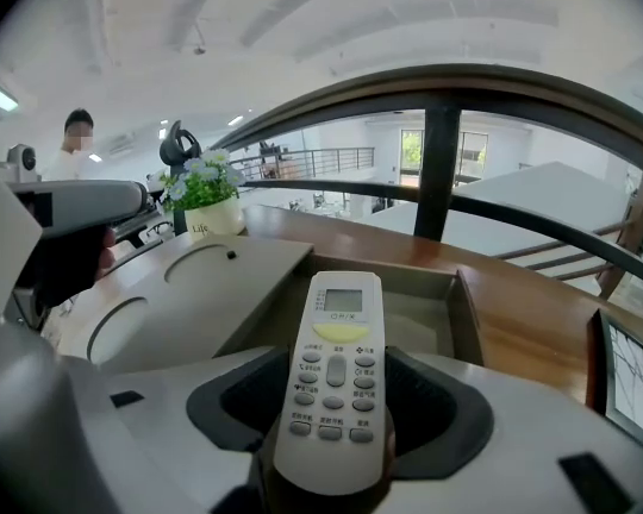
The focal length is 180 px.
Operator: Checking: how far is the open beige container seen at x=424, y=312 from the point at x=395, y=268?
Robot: 48 millimetres
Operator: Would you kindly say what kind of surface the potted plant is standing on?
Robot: It is standing on a brown wooden surface.
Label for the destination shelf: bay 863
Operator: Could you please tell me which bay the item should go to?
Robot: The item should go to bay 863.
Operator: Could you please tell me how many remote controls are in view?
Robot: There is one remote control in view.
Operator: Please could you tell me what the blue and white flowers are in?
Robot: The flowers are in a white pot with the word "Life" on it.
